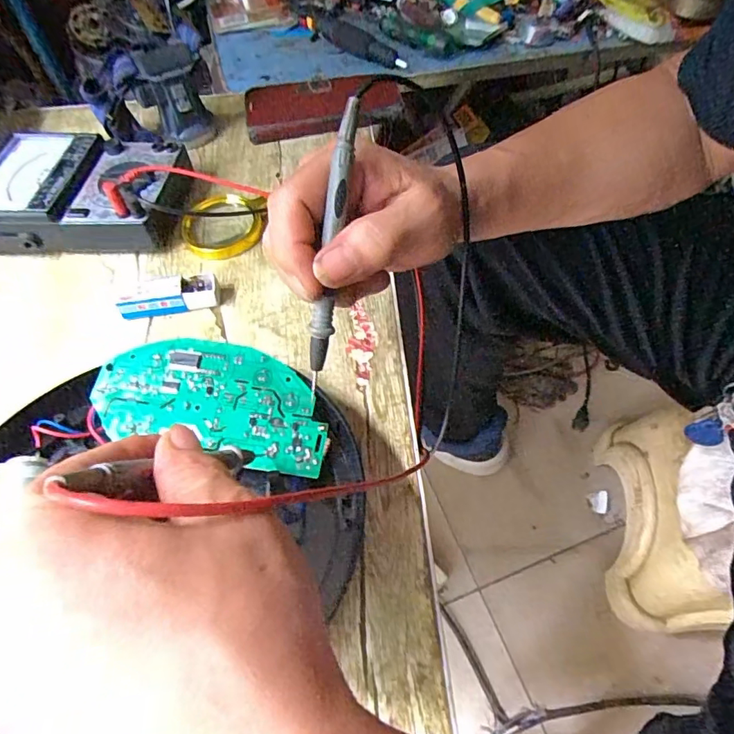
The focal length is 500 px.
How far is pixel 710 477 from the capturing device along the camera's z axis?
49.1cm

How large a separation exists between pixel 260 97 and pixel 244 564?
1.727 feet

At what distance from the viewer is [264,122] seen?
511mm

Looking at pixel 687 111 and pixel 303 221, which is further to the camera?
pixel 687 111

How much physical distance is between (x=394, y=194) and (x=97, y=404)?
215 millimetres

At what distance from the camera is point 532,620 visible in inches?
27.49

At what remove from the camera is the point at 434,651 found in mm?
268

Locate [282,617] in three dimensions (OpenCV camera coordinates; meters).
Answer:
(-0.020, 0.061, 0.125)

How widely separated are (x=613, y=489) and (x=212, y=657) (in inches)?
31.93

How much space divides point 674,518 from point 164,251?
633mm

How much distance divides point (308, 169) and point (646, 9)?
25.97 inches

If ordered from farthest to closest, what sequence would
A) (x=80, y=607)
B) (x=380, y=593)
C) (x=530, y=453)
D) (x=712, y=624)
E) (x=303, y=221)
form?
(x=530, y=453) → (x=712, y=624) → (x=380, y=593) → (x=303, y=221) → (x=80, y=607)

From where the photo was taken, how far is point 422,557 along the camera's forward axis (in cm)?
29.0

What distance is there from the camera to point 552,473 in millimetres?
814

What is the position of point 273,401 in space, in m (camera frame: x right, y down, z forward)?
(-0.057, 0.020, 0.305)

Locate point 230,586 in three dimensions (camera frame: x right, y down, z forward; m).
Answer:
(-0.033, 0.054, 0.126)

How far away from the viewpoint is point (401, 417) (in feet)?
1.099

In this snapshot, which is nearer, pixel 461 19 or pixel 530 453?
pixel 461 19

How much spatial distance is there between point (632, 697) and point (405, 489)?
57.5 centimetres

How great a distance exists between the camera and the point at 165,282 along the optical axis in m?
0.384

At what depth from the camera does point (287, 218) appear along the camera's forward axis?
22.7 centimetres

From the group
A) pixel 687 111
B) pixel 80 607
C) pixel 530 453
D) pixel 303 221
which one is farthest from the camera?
pixel 530 453

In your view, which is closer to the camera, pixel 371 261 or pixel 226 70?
pixel 371 261
